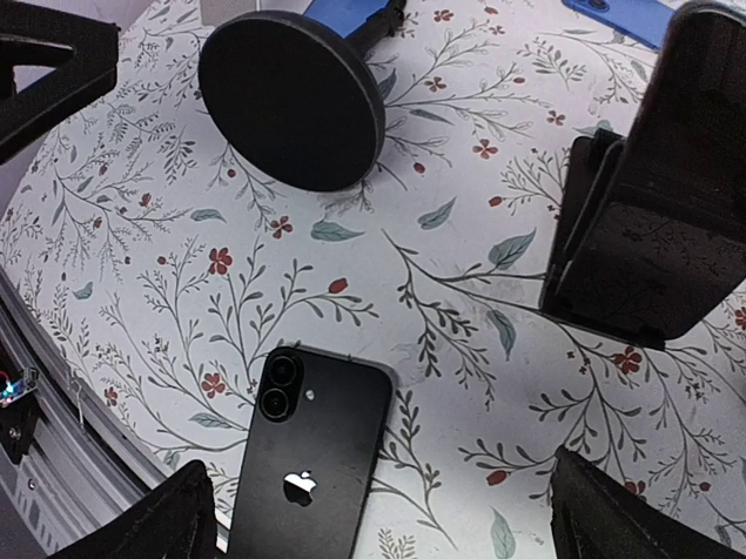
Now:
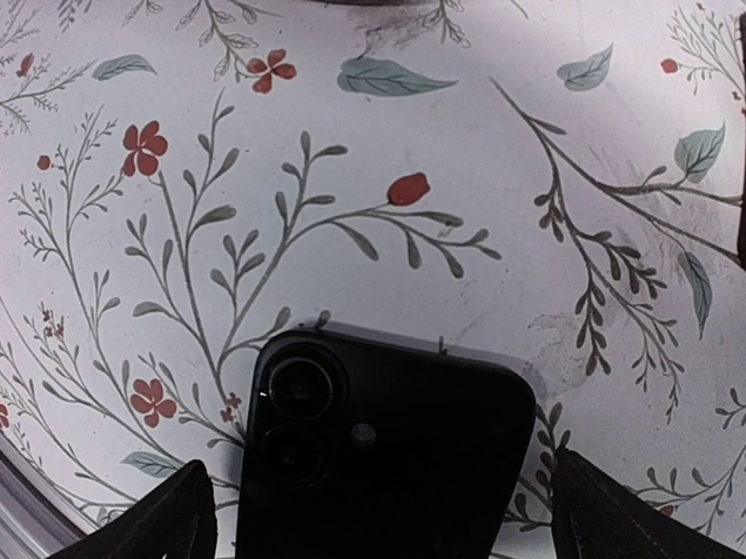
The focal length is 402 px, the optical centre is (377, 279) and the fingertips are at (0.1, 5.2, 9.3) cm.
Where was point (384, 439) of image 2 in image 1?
[319, 398]
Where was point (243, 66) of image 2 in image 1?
[268, 224]
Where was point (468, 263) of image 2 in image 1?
[363, 319]
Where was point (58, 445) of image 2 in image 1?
[149, 413]
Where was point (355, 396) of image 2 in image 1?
[306, 376]
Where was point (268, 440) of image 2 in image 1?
[265, 396]
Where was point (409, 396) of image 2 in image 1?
[331, 377]
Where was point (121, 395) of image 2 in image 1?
[196, 382]
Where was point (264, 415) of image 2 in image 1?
[265, 384]
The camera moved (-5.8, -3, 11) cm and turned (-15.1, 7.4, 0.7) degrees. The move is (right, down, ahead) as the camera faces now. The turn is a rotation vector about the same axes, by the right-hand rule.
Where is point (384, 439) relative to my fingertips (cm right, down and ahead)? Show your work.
In image 1: (319, 398)
Lens distortion: small
With the camera's turn undone = (319, 398) rotated by (15.1, -7.4, -0.7) degrees = (269, 291)
Shift in y = 291 - 439 = -148 px
Pixels from centre = 291 - 279 = 12 px
Depth = (focal length × move down - pixels from centre × move ahead) / shift = (402 × (-3) - 12 × 11) / (-148) = (-1206 - 132) / (-148) = -1338 / (-148) = 9.0 cm
Right of the camera ≈ 0.2 cm
Down from the camera ≈ 3.8 cm
Offset = (right, down, depth) - fingertips = (0.2, 3.8, 9.0) - (0.1, 5.2, 9.3) = (0.1, -1.4, -0.3) cm
If I closed now, would that point be between the fingertips? maybe
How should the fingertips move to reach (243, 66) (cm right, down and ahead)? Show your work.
In image 1: (268, 224)
Lens distortion: too large to triangulate
Depth ≈ 10.3 cm
Right of the camera ≈ -4.0 cm
Down from the camera ≈ -6.3 cm
Offset = (right, down, depth) - fingertips = (-4.0, -6.3, 10.3) - (0.1, 5.2, 9.3) = (-4.1, -11.5, 1.0) cm
If I closed now, would that point be between the fingertips? no
